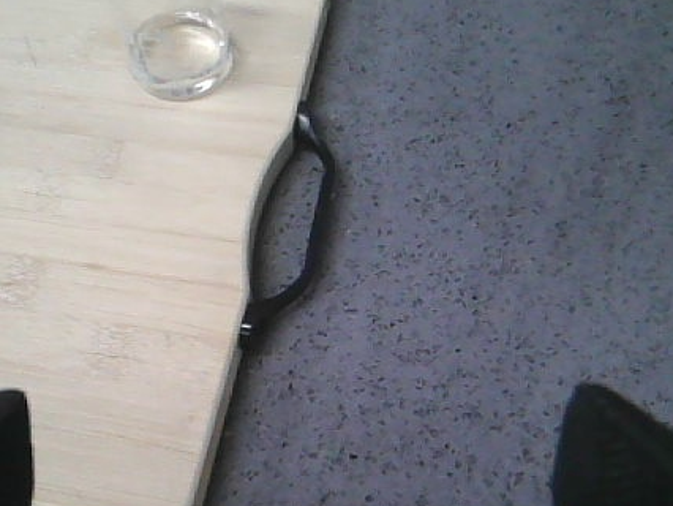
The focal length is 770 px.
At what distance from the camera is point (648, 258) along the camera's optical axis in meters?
0.30

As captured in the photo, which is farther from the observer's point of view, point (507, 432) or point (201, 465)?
point (507, 432)

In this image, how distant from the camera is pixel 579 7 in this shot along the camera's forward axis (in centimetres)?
37.4

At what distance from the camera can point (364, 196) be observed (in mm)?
316

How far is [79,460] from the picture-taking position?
24.1 centimetres

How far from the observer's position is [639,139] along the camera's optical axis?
33.1cm

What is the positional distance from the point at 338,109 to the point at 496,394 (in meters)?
0.14

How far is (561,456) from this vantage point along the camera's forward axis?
118mm

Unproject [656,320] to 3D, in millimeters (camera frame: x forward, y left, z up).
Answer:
(287, -116, -24)

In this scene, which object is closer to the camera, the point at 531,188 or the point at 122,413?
the point at 122,413

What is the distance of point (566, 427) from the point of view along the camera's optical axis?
0.12 meters

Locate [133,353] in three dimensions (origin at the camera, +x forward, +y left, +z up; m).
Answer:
(0.260, 0.069, -0.034)

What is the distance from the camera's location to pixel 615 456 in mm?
101

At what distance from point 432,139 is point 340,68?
2.30 inches

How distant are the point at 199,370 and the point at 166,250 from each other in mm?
50

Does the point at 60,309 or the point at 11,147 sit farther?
the point at 11,147

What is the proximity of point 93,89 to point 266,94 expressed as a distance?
2.90 inches

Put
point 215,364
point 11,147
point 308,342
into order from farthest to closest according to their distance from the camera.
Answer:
point 11,147, point 308,342, point 215,364

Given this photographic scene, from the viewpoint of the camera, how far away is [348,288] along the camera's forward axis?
0.962 feet

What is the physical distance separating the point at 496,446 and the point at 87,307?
148 millimetres

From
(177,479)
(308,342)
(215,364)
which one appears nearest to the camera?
(177,479)

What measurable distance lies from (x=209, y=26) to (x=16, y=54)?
8.8 centimetres

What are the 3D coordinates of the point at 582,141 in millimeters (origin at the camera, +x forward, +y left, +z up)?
(331, -104, 47)
